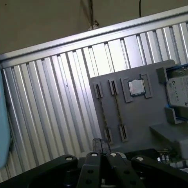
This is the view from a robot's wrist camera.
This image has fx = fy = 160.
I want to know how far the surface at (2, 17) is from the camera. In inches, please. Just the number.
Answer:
46.1
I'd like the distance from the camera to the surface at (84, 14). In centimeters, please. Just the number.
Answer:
115.8
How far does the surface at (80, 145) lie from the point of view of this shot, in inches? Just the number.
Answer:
14.9
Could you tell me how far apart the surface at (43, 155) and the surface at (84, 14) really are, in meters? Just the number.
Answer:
1.082
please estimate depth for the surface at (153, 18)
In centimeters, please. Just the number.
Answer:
37.1
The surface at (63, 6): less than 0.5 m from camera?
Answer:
No
